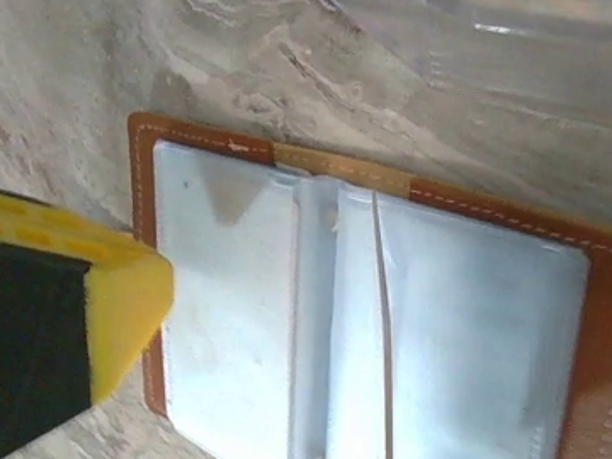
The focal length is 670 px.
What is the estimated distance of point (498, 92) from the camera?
0.135m

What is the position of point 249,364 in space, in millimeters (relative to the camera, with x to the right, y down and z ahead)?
(-16, 38, 186)

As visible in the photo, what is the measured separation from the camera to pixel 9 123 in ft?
0.874

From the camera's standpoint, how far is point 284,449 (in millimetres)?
182

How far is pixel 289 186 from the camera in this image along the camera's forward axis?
16.2 cm

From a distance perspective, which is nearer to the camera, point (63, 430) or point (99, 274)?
point (99, 274)

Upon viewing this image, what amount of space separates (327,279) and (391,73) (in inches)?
1.97

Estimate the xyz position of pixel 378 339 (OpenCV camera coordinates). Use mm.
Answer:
(17, 26, 155)

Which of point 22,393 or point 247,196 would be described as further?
point 247,196

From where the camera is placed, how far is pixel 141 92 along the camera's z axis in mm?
210

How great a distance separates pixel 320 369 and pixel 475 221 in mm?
59

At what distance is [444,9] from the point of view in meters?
0.139

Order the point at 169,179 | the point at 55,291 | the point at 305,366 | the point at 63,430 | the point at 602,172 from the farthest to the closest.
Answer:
1. the point at 63,430
2. the point at 169,179
3. the point at 305,366
4. the point at 55,291
5. the point at 602,172

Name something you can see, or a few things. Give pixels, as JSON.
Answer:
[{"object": "thin leaf", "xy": [388, 415]}]

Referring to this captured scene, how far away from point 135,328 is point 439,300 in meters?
0.077

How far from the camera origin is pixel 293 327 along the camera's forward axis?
16.9 centimetres

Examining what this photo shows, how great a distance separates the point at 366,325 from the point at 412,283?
1.8cm

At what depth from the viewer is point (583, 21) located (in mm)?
121
